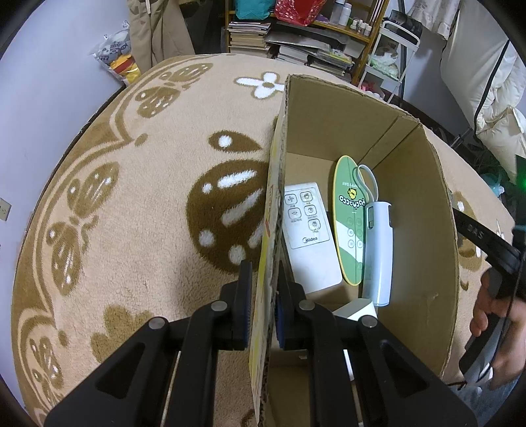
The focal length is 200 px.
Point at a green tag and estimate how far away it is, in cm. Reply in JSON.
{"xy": [349, 199], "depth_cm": 20.6}
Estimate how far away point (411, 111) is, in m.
0.97
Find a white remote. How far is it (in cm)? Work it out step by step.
Pixel: (313, 257)
Endpoints: (295, 184), (321, 289)
Size in pixels = √((321 - 295)² + (289 - 184)²) = 108 px
Real size ≈ 10.5 cm
Depth = focal length · real size / size in pixels = 200 · 10.5 / 108 = 19.4 cm
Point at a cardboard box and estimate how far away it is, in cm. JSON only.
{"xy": [325, 120], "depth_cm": 17.6}
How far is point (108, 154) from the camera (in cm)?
23.3
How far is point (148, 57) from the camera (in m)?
0.65
